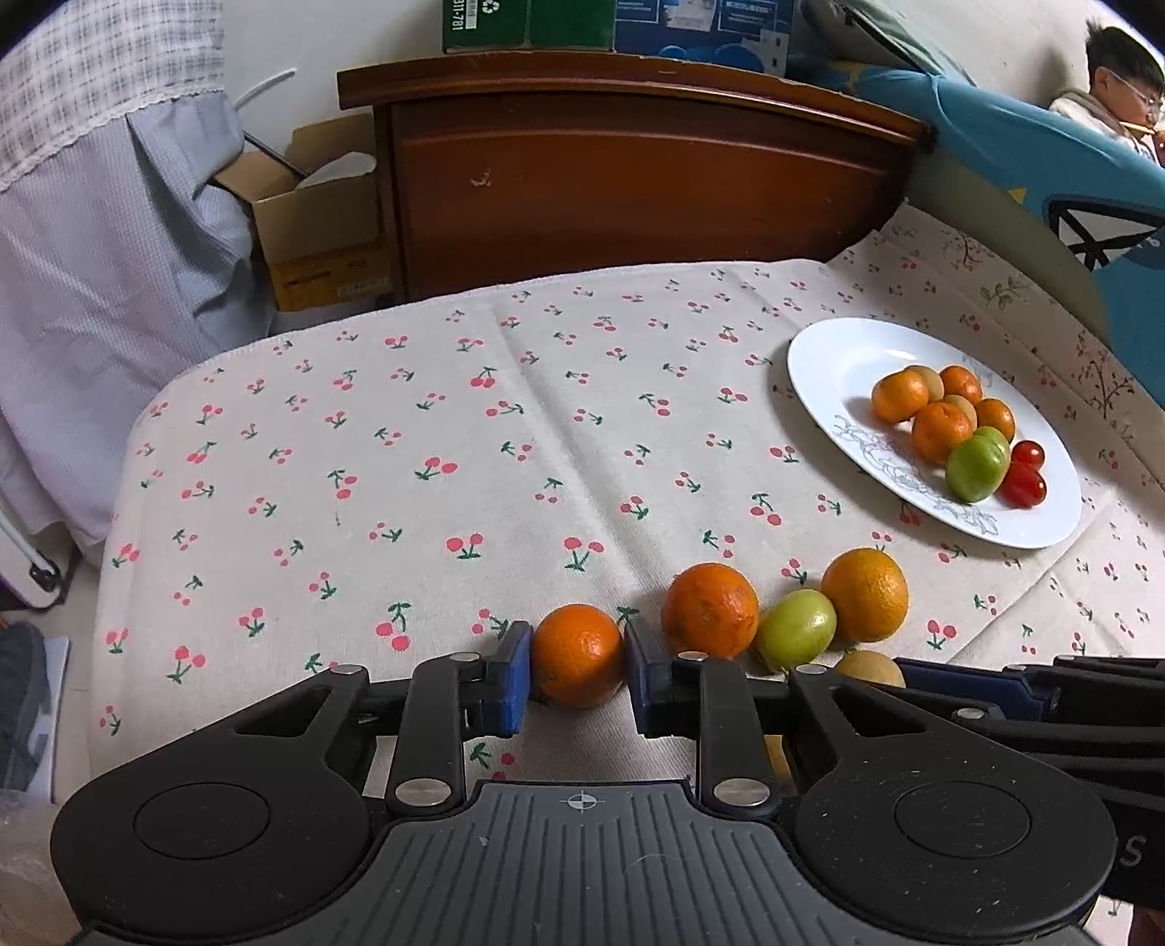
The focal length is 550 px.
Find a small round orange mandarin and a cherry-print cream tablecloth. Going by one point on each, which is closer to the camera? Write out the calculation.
Small round orange mandarin: at (577, 653), depth: about 13.5 cm
Cherry-print cream tablecloth: at (437, 466), depth: about 22.6 cm
Compare the depths: 13.5 < 22.6
Closer to the camera: small round orange mandarin
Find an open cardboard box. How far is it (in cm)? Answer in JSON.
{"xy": [314, 212], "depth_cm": 41.2}
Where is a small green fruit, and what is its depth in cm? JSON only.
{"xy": [796, 630], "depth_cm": 15.9}
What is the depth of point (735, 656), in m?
0.160
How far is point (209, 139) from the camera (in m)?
0.348
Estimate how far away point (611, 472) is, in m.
0.227
